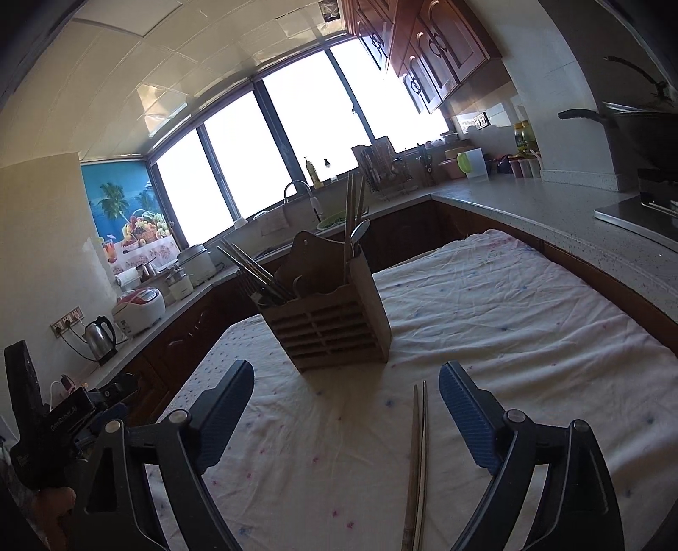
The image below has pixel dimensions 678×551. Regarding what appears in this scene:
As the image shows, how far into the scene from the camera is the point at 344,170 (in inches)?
73.55

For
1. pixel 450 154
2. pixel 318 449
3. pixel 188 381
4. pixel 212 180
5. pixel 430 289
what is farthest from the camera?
pixel 212 180

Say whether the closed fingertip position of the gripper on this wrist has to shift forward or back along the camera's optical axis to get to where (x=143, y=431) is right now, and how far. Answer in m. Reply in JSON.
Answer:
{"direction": "back", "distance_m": 0.074}

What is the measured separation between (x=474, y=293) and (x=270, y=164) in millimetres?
2047

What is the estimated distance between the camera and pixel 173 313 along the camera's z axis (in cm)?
120.0

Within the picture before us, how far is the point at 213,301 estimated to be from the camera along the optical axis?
1530mm

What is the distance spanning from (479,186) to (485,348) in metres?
0.933

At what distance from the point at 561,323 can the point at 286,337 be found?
362mm

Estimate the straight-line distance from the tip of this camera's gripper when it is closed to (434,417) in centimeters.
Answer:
14.8

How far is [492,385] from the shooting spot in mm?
217

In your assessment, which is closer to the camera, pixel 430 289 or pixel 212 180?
pixel 430 289

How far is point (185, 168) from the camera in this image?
1951 millimetres

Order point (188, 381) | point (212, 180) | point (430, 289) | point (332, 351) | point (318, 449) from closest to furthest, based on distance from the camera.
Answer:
point (318, 449)
point (332, 351)
point (430, 289)
point (188, 381)
point (212, 180)

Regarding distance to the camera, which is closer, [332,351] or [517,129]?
[332,351]

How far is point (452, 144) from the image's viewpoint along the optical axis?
5.167 ft

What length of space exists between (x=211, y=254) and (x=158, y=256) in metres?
0.516

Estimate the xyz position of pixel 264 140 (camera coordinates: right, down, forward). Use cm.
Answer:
(-67.2, -125.2, 185.0)

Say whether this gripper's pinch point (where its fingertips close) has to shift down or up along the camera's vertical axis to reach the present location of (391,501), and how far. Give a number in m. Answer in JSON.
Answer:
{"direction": "down", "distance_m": 0.130}

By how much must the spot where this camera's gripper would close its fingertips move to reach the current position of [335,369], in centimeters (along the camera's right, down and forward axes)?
(-1.4, 7.3, 22.6)

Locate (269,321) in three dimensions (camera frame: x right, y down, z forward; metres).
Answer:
(-0.104, 0.043, 0.350)

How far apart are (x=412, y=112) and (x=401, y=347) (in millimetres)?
1919

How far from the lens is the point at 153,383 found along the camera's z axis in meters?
0.905

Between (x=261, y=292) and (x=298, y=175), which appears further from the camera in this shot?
(x=298, y=175)

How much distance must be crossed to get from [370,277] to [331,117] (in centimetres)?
194.8

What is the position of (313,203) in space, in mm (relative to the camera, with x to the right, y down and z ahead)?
(-209, -592, 1699)

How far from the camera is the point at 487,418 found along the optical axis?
0.217 ft

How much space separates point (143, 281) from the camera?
1529 mm
